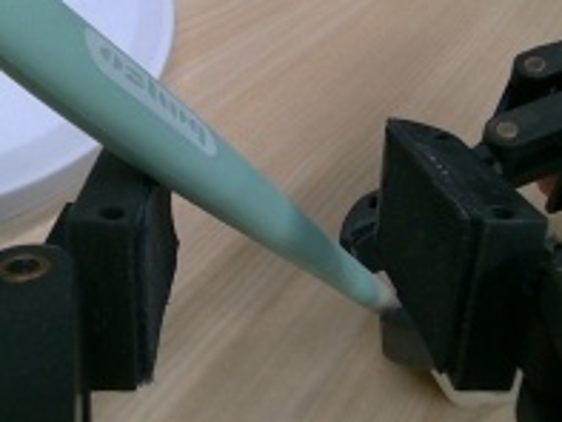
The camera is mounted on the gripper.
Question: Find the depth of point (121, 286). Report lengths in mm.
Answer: ~79 mm

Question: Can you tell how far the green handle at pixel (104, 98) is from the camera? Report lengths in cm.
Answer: ~7.8 cm

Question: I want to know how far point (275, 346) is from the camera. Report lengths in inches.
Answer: ~6.8 in

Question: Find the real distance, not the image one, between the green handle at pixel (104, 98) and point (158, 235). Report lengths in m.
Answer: ~0.022 m

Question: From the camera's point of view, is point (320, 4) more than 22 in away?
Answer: No

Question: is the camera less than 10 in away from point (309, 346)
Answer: Yes

